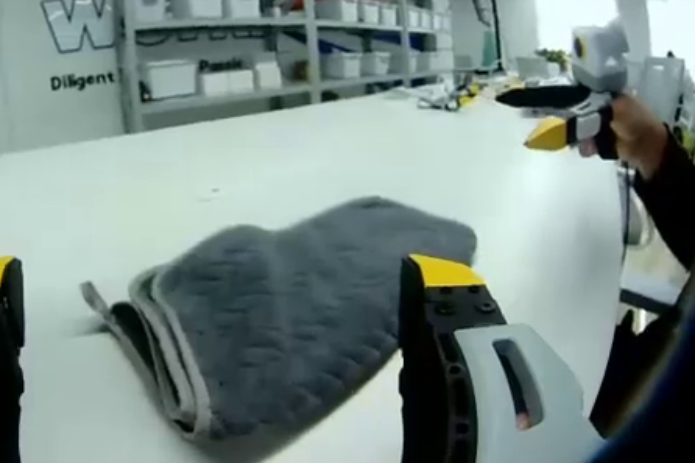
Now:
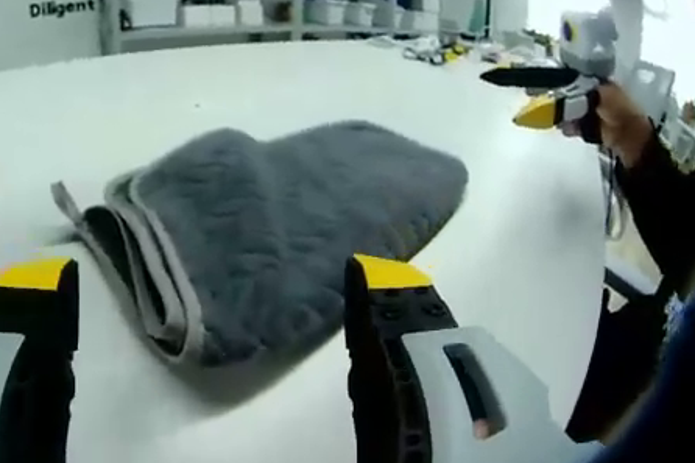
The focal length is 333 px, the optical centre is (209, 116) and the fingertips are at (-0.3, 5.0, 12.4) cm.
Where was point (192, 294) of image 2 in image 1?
[202, 385]
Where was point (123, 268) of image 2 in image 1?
[148, 359]
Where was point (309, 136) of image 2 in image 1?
[318, 221]
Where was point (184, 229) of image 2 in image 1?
[199, 326]
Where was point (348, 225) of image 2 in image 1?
[351, 310]
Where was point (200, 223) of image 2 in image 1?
[213, 319]
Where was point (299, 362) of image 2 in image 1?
[299, 434]
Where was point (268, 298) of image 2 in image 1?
[269, 386]
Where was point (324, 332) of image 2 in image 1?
[321, 409]
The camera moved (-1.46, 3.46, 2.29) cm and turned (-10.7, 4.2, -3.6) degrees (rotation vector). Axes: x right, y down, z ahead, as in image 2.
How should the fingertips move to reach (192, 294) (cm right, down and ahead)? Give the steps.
In image 1: (202, 385)
Lens distortion: too large to triangulate
Depth: about 13.1 cm
Right of the camera: about -0.8 cm
Down from the camera: about 7.8 cm
From the fingertips = (right, down, depth) - fingertips = (-0.8, 7.8, 13.1) - (-0.3, 5.0, 12.4) = (-0.5, 2.8, 0.7) cm
Is that point where the fingertips would close? no
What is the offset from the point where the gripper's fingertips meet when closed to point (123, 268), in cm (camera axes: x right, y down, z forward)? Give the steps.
In image 1: (148, 359)
Lens distortion: too large to triangulate
Depth: about 19.4 cm
Right of the camera: about -5.6 cm
Down from the camera: about 9.8 cm
From the fingertips = (right, down, depth) - fingertips = (-5.6, 9.8, 19.4) - (-0.3, 5.0, 12.4) = (-5.3, 4.8, 7.0) cm
Is that point where the fingertips would close? no
